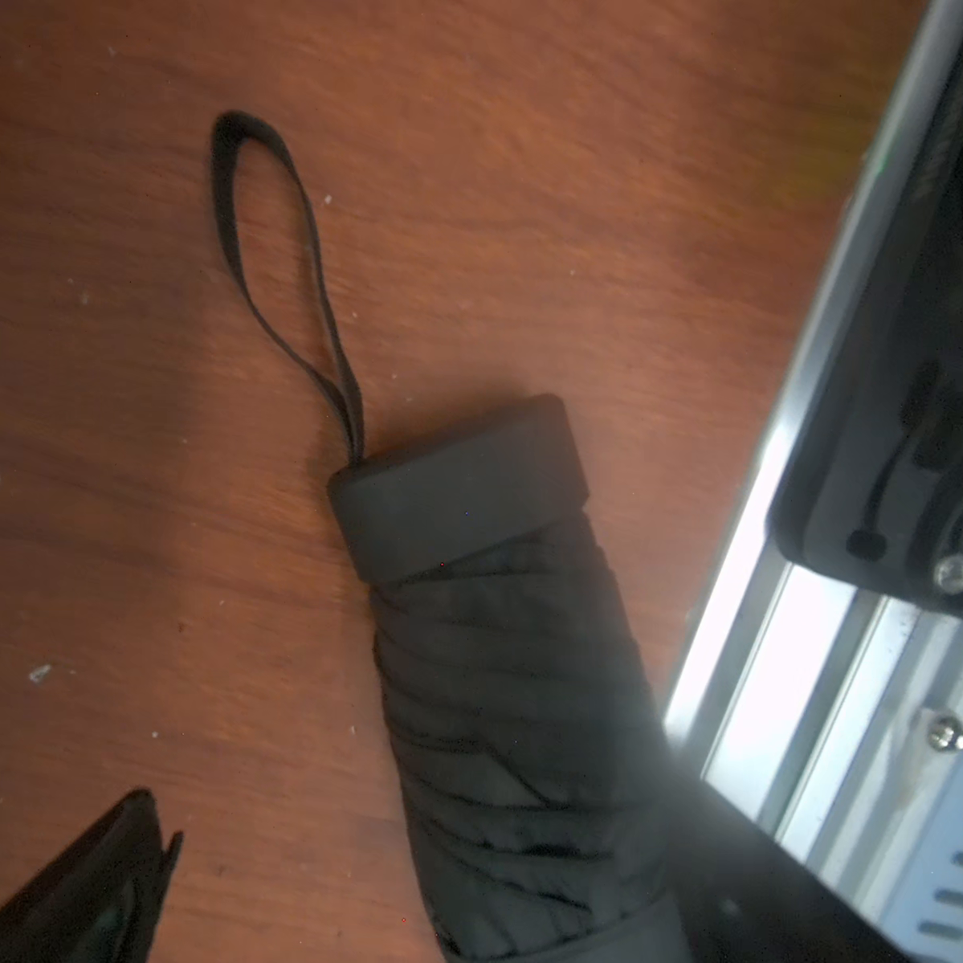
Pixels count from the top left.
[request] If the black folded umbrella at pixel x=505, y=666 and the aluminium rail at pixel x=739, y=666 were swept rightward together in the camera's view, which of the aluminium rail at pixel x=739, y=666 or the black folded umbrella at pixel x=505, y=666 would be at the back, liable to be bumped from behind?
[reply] the black folded umbrella
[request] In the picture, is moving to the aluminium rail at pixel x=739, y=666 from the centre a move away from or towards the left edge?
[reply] away from
